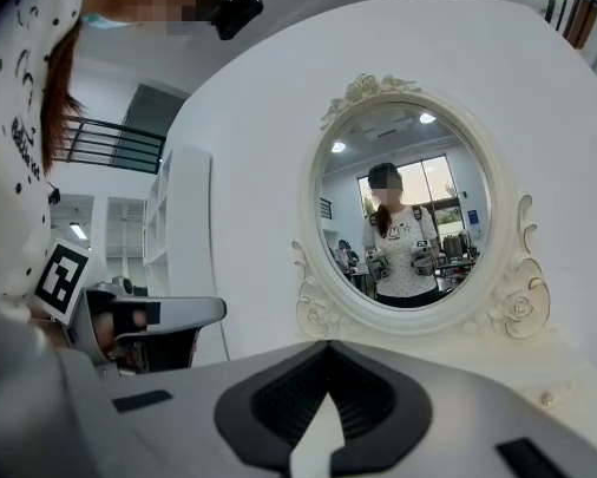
Q1. Estimate, in the real 3D scene, the distance from the point at (x=432, y=120) to the point at (x=391, y=97). Tell me briefly.
A1. I get 12.7 centimeters.

Q2. Estimate depth: the point at (x=247, y=300). Tell me briefly.
A2. It's roughly 79.2 centimeters from the lens.

Q3. What depth would a depth sensor at the camera report for the point at (x=358, y=250)? Tell me briefly.
A3. 45.4 centimeters or so.

Q4. Find the distance between the point at (x=391, y=97) and the camera. Tell me briefly.
A4. The camera is 37.4 centimeters from the point at (x=391, y=97).

Q5. Compute the depth of the point at (x=184, y=263) in camera coordinates. Tell me briefly.
A5. It's roughly 90.1 centimeters from the lens.

Q6. What's the distance to the point at (x=432, y=120) from the camera position? Tell me briefly.
A6. I'd estimate 33.9 centimeters.

Q7. Looking at this photo, what's the depth of the point at (x=372, y=292)? Tell me briefly.
A7. Its depth is about 41.5 centimeters.

